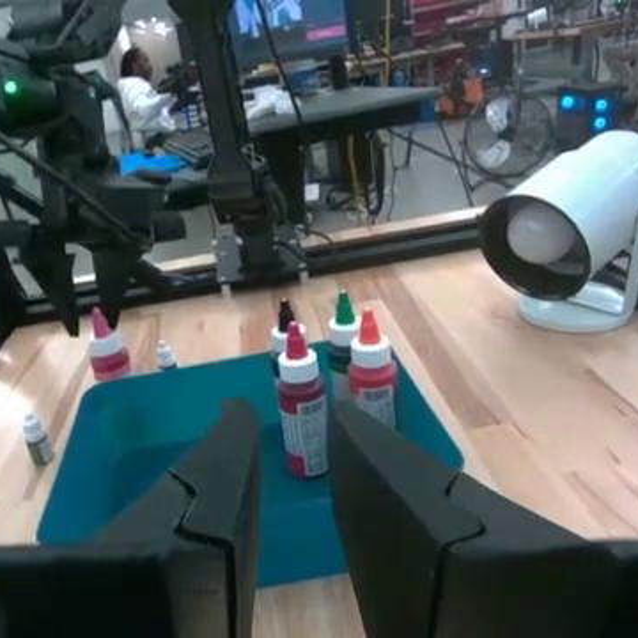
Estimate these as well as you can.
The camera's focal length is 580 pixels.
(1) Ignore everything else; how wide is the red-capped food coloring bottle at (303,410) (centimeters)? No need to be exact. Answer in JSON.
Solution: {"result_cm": 3}
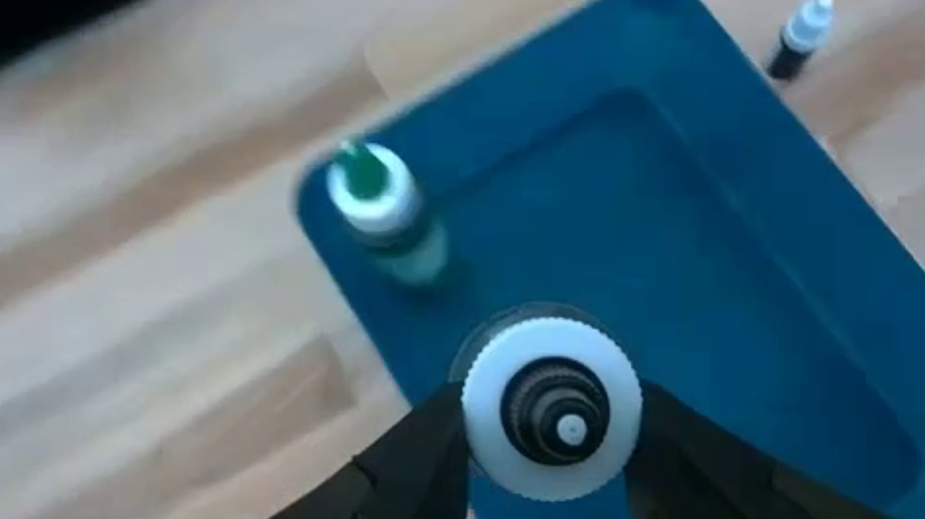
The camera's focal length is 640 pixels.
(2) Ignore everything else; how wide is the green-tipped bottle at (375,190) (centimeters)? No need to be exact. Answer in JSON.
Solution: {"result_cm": 3}
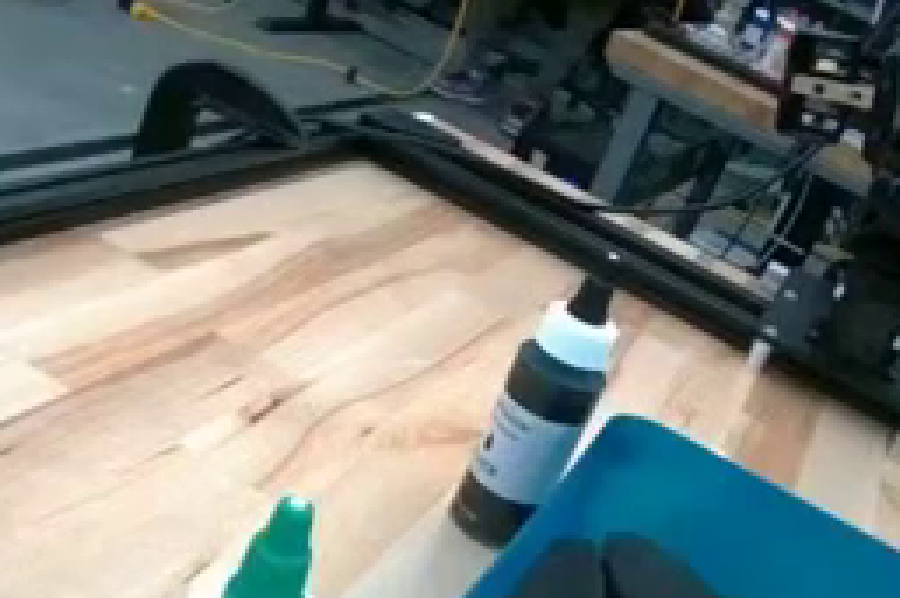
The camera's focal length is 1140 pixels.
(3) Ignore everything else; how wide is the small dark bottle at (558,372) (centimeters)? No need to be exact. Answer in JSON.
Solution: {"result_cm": 3}
